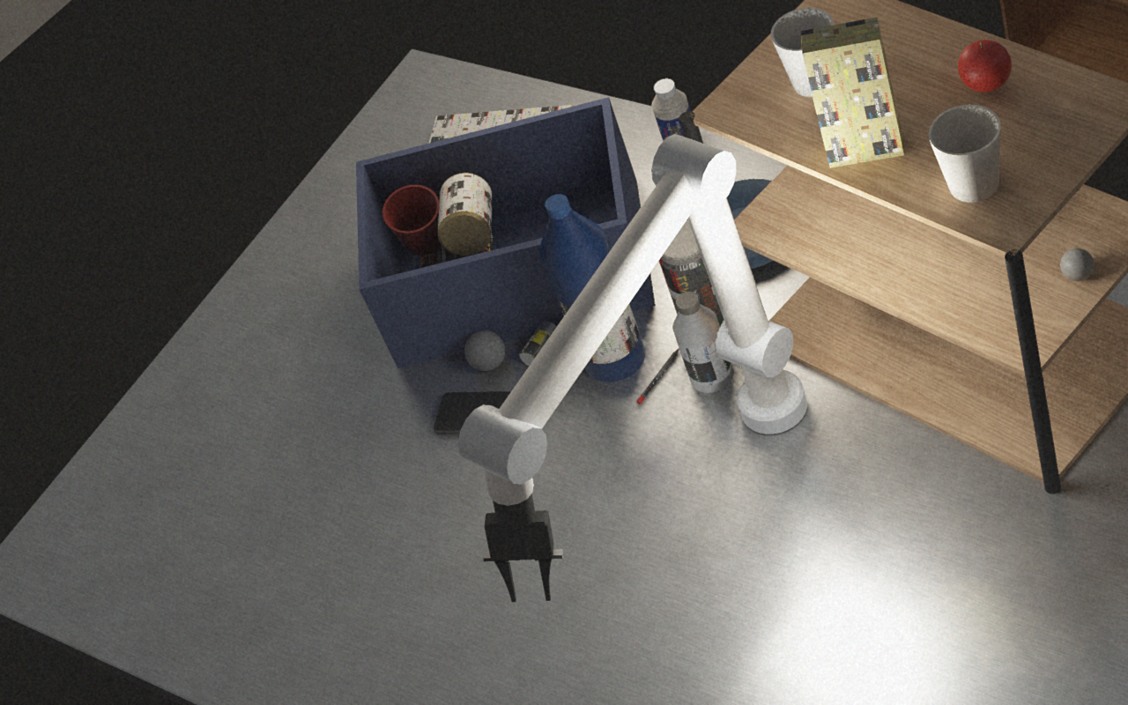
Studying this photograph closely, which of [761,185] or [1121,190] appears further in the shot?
[1121,190]

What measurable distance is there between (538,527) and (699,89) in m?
2.282

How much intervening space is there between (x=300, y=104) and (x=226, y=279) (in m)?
1.655

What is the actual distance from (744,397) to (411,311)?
1.618ft

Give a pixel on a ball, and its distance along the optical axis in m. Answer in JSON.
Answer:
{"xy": [485, 351], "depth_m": 3.120}

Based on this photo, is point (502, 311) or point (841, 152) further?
point (502, 311)

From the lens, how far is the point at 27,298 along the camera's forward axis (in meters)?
4.834

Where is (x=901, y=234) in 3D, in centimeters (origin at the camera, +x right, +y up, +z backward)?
(42.4, 14.8, -282.5)

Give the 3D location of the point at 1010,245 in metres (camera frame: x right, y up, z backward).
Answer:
(0.493, 0.118, -2.487)

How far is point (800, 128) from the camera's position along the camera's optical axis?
269.5cm

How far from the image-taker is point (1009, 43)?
8.845ft

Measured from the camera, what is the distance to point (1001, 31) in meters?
4.583

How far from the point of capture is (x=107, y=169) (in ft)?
16.567

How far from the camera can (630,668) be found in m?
2.771

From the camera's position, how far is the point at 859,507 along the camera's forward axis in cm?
284.0

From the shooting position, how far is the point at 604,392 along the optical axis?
307.8 centimetres

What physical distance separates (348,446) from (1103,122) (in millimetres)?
1147

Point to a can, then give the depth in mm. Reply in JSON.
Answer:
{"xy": [464, 214], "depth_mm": 3098}

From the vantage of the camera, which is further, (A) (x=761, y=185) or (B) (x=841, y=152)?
(A) (x=761, y=185)
